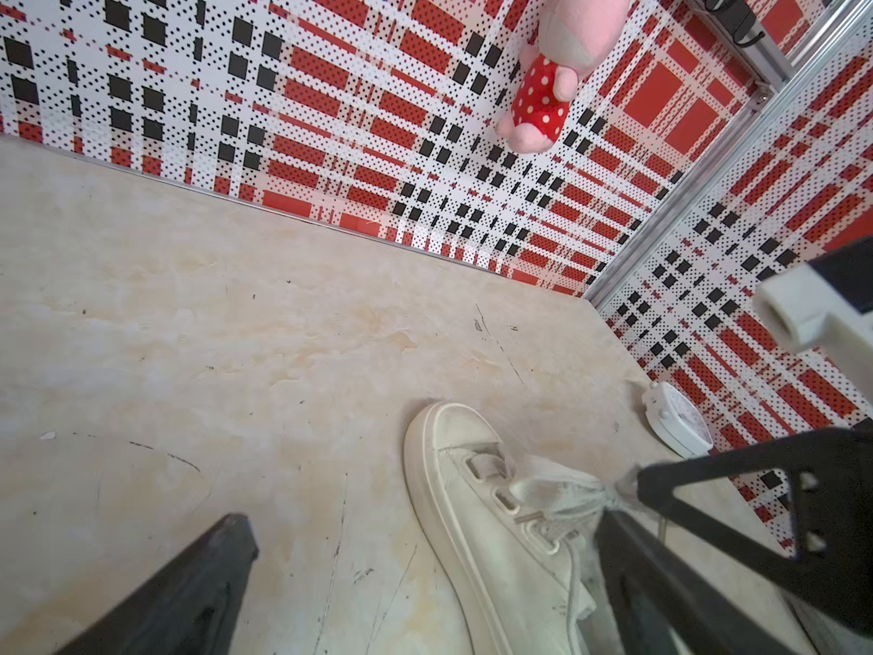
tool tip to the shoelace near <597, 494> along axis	92 mm
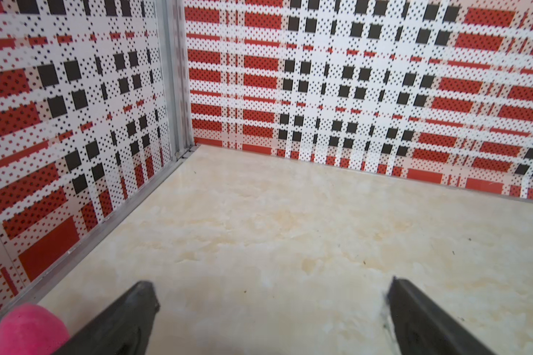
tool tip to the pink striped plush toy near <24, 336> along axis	22 mm
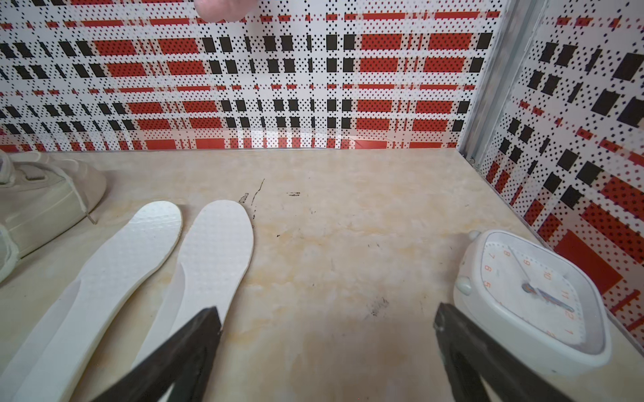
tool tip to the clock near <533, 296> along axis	58 mm
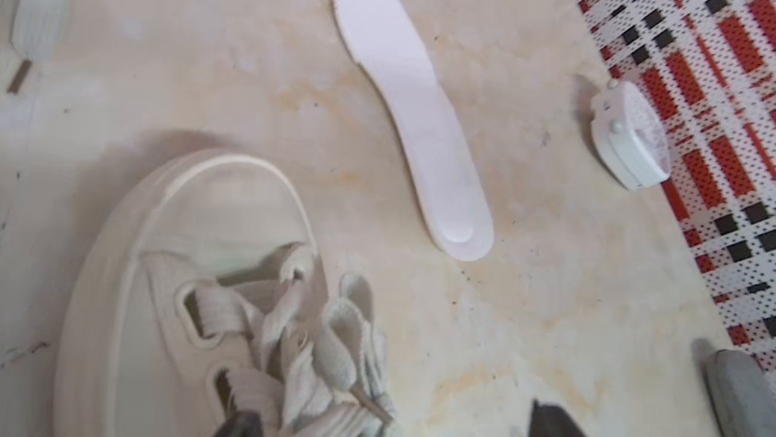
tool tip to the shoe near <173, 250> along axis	89 mm
